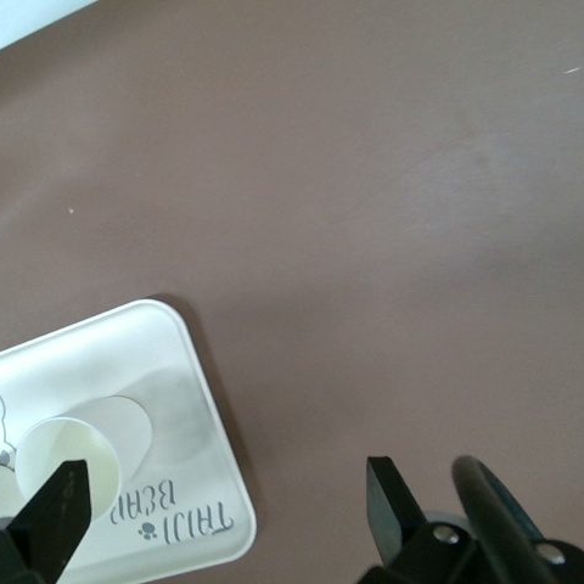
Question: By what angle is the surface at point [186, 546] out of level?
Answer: 7 degrees

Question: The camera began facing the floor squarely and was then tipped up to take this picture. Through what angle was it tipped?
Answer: 6 degrees

